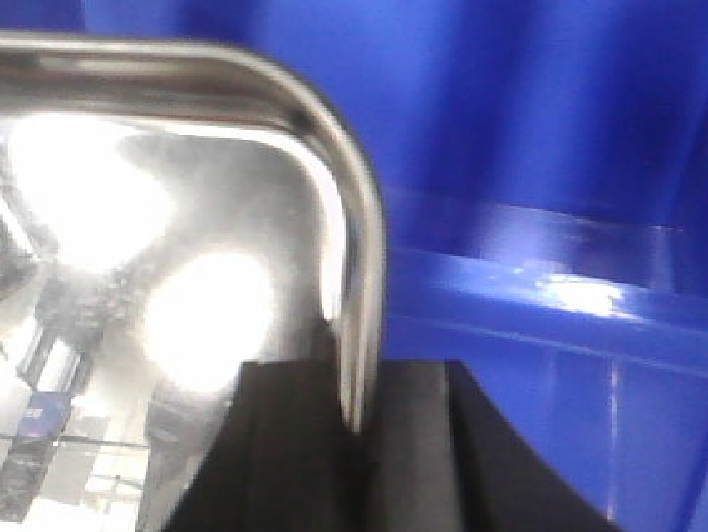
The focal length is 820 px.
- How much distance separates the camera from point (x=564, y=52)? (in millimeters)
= 505
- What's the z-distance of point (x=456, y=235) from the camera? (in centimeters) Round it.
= 58
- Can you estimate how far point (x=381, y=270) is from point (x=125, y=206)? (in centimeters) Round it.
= 5
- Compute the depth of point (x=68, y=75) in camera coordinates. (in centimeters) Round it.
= 15
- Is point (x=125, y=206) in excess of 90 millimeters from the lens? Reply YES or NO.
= YES.
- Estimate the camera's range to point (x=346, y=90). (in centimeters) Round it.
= 57
